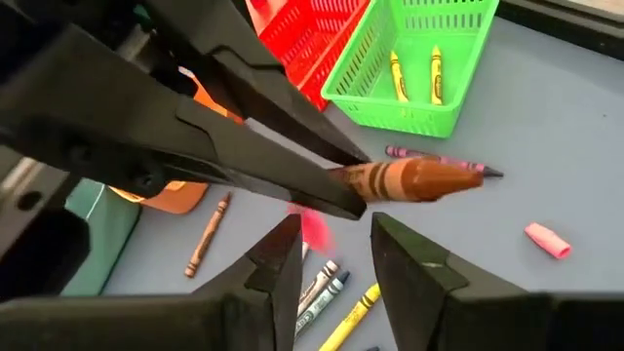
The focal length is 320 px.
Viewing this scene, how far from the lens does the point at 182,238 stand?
34.1 cm

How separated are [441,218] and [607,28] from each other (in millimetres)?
188

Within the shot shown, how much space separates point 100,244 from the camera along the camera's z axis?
33.9 cm

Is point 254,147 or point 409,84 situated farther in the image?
point 409,84

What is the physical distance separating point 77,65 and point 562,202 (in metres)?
0.26

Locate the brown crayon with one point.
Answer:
[414,179]

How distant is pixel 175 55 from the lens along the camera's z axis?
0.10 metres

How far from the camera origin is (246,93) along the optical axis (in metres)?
0.09

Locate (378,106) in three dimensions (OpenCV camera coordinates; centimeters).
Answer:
(5.2, -5.3, 24.6)

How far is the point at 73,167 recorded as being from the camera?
8.2cm

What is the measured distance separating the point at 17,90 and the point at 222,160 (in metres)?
0.04

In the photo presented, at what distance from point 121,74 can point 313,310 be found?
0.687 ft

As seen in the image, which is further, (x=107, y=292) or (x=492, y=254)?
(x=107, y=292)

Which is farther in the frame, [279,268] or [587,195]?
[587,195]

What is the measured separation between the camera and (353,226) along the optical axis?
0.26 m

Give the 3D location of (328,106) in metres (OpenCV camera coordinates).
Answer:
(0.018, -0.073, 0.340)

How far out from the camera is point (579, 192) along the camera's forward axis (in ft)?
0.67

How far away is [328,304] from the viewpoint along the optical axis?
0.24 meters
